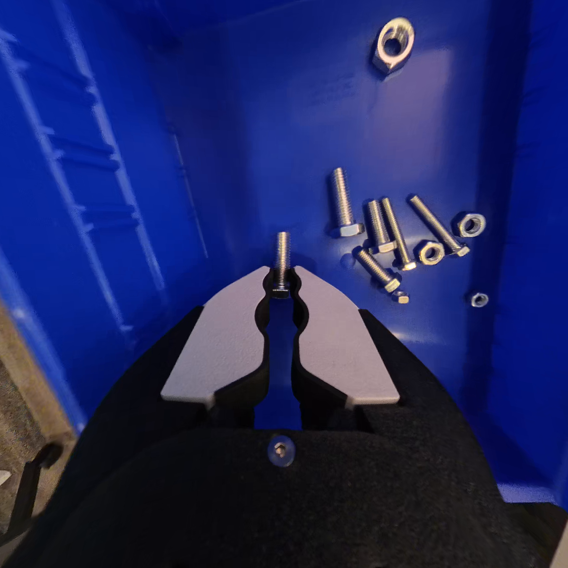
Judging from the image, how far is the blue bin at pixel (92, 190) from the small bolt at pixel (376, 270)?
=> 14.1cm.
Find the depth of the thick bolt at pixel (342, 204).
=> 13.3cm.
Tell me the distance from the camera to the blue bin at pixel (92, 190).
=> 8.7cm.
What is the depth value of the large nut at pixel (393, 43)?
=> 11.7cm.
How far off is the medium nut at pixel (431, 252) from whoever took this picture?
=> 14.7cm.
